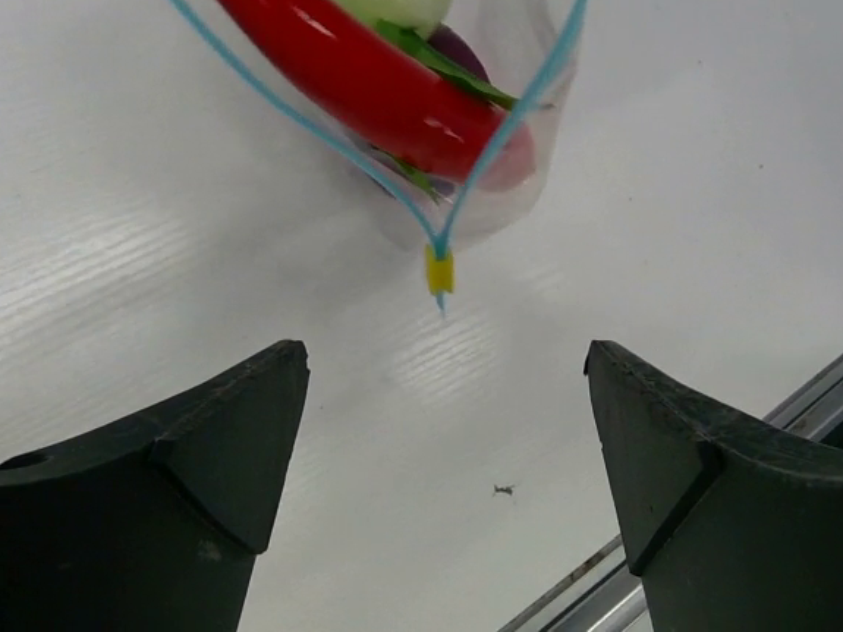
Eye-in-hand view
Input: Pulled directly away from the camera, would the metal rail located at (817, 412) lead the way ahead of the zipper located at (512, 131)?
Output: Yes.
Input: Suppose a sound pulse were emitted from the camera. Which would it hit sooner, the metal rail located at (817, 412) or the chili located at (340, 63)?
Output: The chili.
Input: If the metal rail located at (817, 412) were pushed straight toward the zipper located at (512, 131), which way would it move from the camera's view, left or right?
Output: Left.
Input: To nest the zipper located at (512, 131) onto the metal rail located at (817, 412), which horizontal direction must the zipper located at (512, 131) move as the camera sees it: left or right?
Output: Right.
